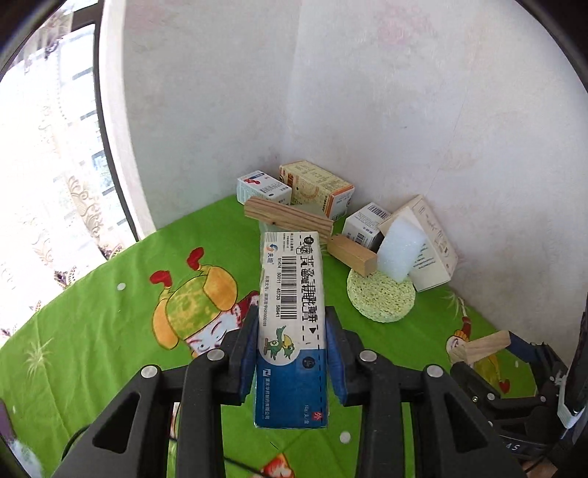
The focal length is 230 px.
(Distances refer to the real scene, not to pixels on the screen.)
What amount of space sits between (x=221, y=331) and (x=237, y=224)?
0.102 meters

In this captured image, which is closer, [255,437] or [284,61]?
[255,437]

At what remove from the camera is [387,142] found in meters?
0.211

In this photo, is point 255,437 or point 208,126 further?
point 208,126

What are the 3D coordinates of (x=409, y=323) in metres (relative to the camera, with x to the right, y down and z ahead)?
(0.094, 0.055, 0.155)

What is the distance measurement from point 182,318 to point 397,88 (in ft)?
0.918

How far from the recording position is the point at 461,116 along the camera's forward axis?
0.137 meters

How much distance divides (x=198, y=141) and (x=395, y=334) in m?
0.207

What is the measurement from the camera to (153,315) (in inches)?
5.27

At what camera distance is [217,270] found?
169mm

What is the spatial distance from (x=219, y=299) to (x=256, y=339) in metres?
0.068

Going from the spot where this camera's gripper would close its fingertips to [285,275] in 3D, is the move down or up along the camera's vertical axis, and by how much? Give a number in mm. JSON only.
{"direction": "up", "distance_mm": 24}

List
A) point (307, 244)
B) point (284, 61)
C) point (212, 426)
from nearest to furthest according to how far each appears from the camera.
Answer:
1. point (212, 426)
2. point (307, 244)
3. point (284, 61)

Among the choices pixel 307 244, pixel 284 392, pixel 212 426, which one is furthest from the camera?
pixel 307 244

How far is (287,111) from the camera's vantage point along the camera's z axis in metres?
0.190

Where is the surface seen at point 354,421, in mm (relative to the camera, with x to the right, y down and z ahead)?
(39, 100, 105)

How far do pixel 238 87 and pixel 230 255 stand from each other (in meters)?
0.137

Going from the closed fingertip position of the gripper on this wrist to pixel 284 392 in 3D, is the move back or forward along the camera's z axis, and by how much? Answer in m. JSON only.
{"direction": "back", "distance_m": 0.046}

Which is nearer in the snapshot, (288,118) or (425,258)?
(425,258)

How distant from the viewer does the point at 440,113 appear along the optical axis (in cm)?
15.0

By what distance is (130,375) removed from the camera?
0.101 meters

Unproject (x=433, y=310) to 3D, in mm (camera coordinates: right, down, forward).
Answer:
(126, 50, 166)

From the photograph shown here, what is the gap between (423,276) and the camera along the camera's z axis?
0.178m

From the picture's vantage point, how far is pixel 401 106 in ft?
0.573

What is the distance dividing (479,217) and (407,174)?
0.311ft

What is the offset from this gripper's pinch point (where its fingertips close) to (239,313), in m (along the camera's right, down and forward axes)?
(-0.034, 0.005, 0.017)

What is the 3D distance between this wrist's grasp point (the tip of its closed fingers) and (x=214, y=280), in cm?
6.6
